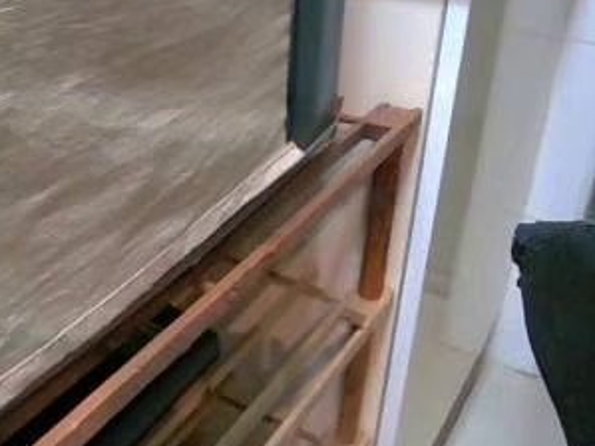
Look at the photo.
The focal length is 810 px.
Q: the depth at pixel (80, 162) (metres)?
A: Roughly 0.305 m.
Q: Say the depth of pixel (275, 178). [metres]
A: Roughly 0.465 m.
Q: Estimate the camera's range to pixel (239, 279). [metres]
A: Roughly 0.442 m.
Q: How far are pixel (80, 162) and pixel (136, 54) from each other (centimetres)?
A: Roughly 5.1 cm.
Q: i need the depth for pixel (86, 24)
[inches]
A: Roughly 11.2 in.
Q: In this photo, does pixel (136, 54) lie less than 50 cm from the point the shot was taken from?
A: Yep.
